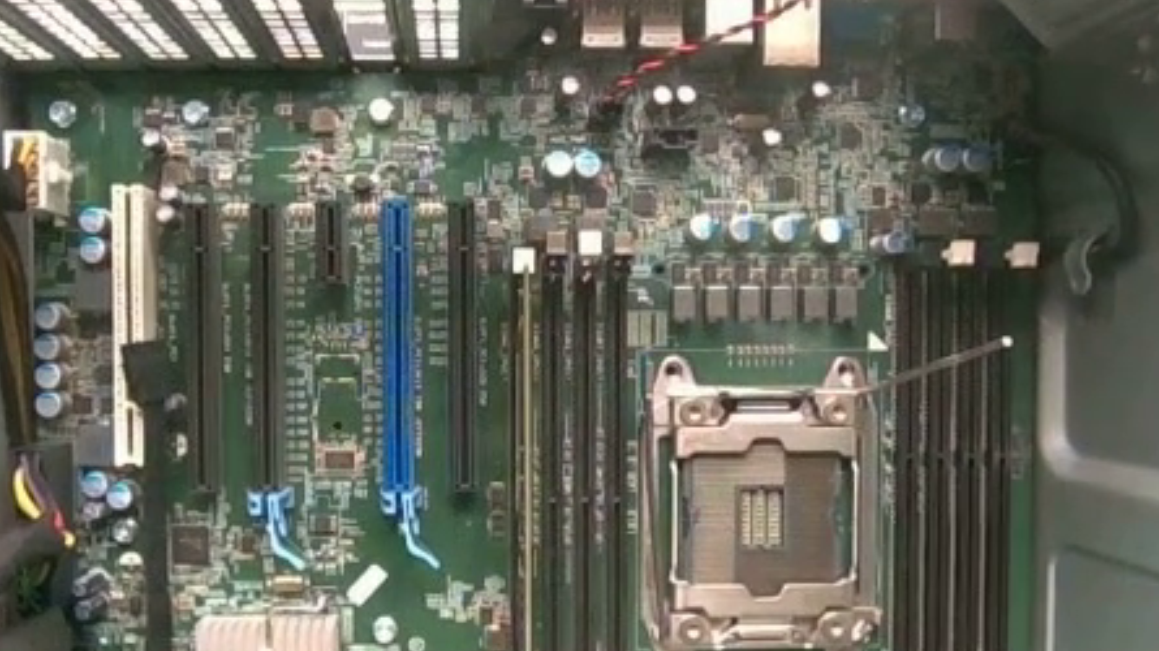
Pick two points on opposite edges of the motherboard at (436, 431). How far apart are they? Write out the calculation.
True size: about 32.1 cm
Edge pixels: (45, 435), (1030, 426)
Size in pixels = sqrt((1030 - 45)^2 + (435 - 426)^2) = 985 px
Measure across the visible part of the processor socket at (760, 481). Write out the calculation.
True size: about 8.4 cm
Edge pixels: (760, 389), (760, 649)
Size in pixels = 649 - 389 = 260 px
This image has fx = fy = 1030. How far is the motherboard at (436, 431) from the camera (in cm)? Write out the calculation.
Distance = focal length * true size / size in pixels = 1030 * 32.1 / 985 = 33.6 cm
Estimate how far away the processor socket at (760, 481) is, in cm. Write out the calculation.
Distance = focal length * true size / size in pixels = 1030 * 8.4 / 260 = 33.3 cm
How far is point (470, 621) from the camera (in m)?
0.333
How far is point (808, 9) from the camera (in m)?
0.302
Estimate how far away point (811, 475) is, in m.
0.332
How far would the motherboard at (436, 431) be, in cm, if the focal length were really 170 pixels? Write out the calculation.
Distance = focal length * true size / size in pixels = 170 * 32.1 / 985 = 5.5 cm
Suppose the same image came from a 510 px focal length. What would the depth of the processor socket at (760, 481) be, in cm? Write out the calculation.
Distance = focal length * true size / size in pixels = 510 * 8.4 / 260 = 16.5 cm
